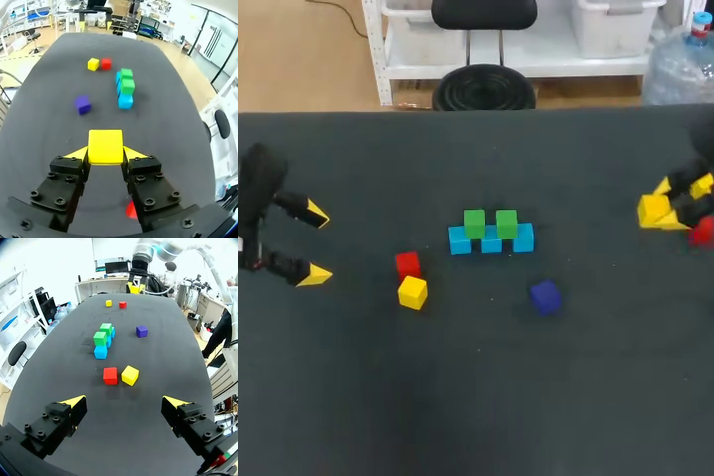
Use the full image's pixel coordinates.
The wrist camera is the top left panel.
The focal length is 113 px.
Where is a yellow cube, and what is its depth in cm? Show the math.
Pixel: (105, 146)
Endpoints: (87, 147), (123, 147)
Apparent size = 123 − 87 = 36 px
Actual size ≈ 3.0 cm
Distance from the camera = focal length × actual size / apparent size = 113 × 3.0 / 36 = 9.4 cm
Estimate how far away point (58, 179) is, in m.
0.055
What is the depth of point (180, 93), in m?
0.398
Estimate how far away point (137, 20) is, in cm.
278.7
